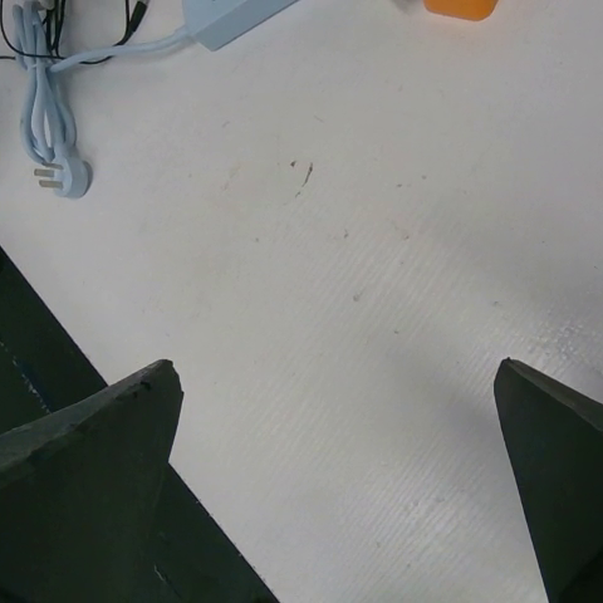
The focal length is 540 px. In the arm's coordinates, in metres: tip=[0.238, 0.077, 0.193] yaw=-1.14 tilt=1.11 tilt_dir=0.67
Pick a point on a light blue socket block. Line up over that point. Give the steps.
Light blue socket block: at (226, 24)
Going straight down, the gripper lands at: (481, 386)
Offset right in the image ≈ -0.173 m
Offset up in the image ≈ 0.274 m
Image right, in the arm's axes = (cos(yaw), sin(yaw)) = (cos(-1.14), sin(-1.14)) = (0.418, -0.909)
Image up, in the arm's axes = (-sin(yaw), cos(yaw)) = (0.909, 0.418)
Move = offset right × image right + offset up × image up = -0.173 × (0.418, -0.909) + 0.274 × (0.909, 0.418) = (0.177, 0.272) m
Target = tip + move = (0.238, 0.077) + (0.177, 0.272) = (0.415, 0.349) m
Length of the move = √(0.177² + 0.272²) = 0.325 m
Already lined up (within 0.02 m)? 0.325 ≥ 0.02, so no
